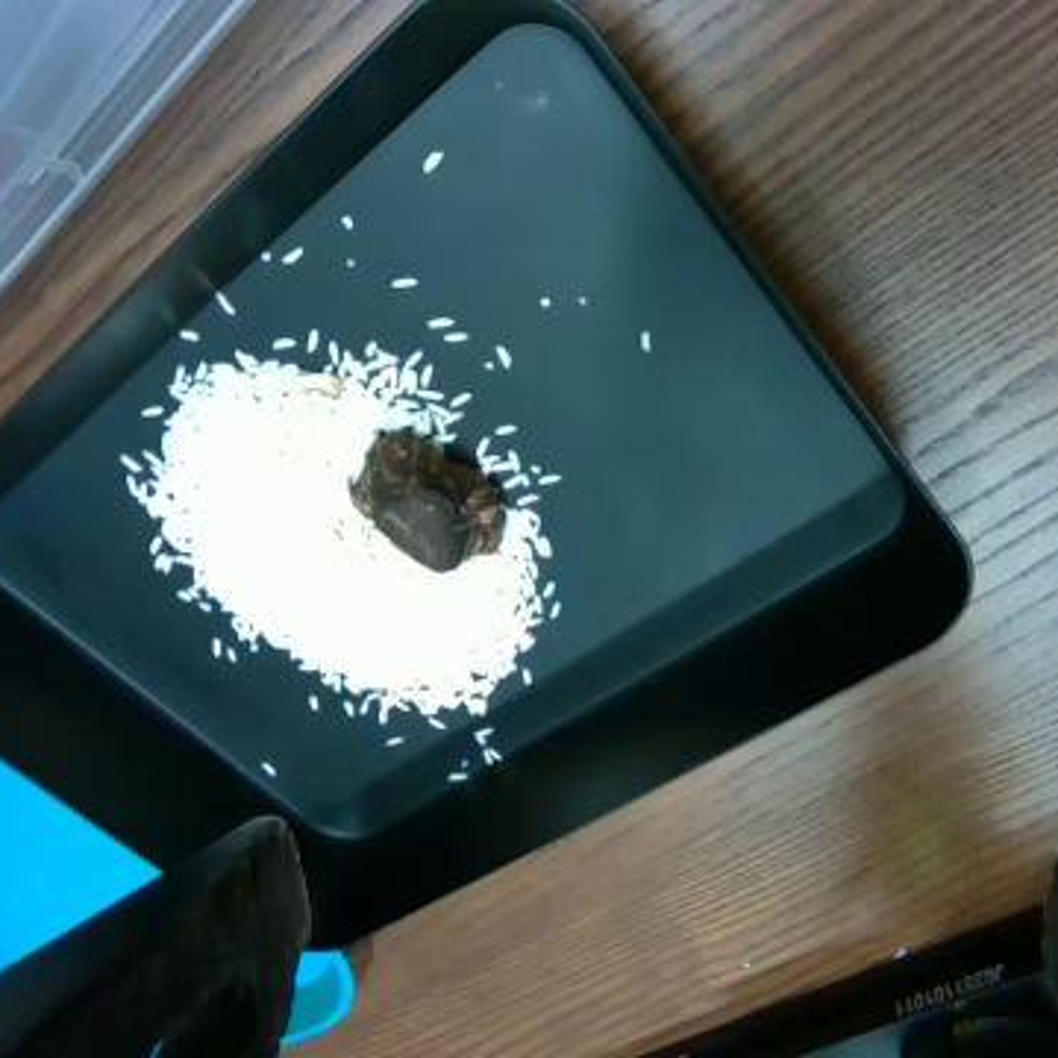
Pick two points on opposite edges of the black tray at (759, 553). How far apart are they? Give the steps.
True size ≈ 19.9 cm
Edge pixels: (153, 270), (662, 780)
Apparent size = sqrt((662 - 153)^2 + (780 - 270)^2) = 721 px
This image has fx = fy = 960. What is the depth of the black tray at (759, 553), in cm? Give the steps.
Depth = focal length * true size / apparent size = 960 * 19.9 / 721 = 26.5 cm
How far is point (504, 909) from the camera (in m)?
0.376
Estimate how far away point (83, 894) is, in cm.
38.0
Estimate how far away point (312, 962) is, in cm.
38.9
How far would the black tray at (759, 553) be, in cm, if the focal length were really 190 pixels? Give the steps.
Depth = focal length * true size / apparent size = 190 * 19.9 / 721 = 5.2 cm
